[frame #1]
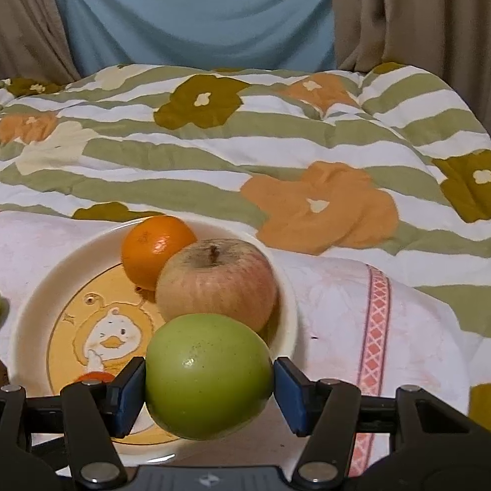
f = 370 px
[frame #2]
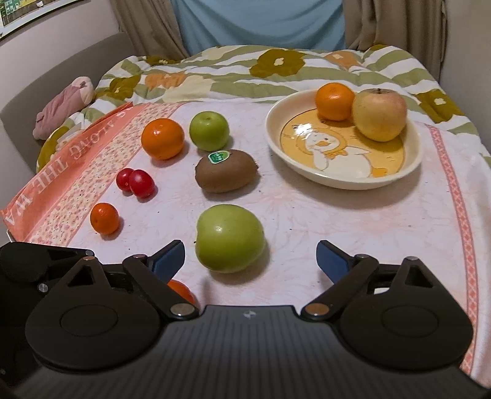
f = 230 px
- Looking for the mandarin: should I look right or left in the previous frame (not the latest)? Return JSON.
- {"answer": "left"}
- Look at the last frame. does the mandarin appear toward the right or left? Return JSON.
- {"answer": "right"}
